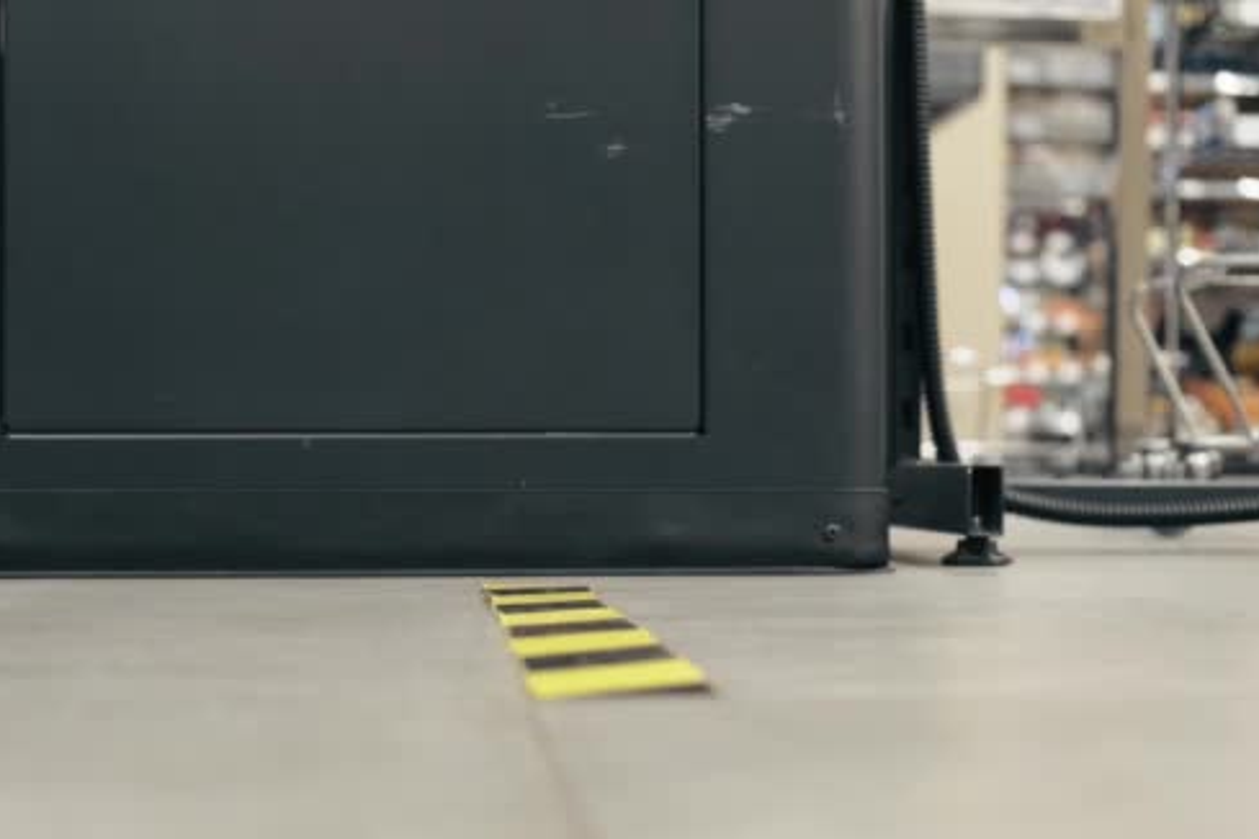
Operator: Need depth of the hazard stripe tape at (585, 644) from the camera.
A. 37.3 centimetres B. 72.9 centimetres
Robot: B.
